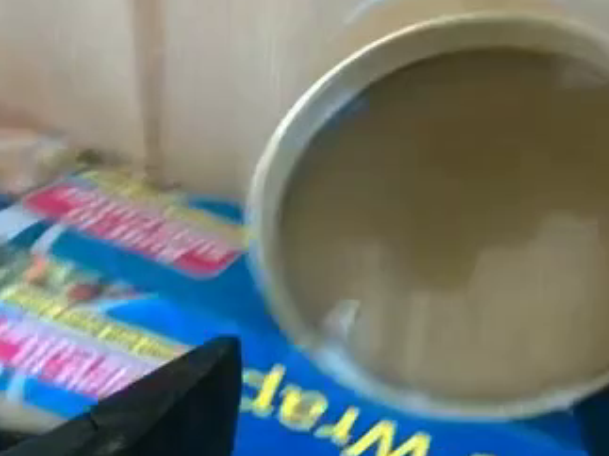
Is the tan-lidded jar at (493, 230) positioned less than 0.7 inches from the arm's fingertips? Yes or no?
no

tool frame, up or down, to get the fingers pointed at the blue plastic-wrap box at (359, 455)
down

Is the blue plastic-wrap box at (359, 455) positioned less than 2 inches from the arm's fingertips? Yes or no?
no

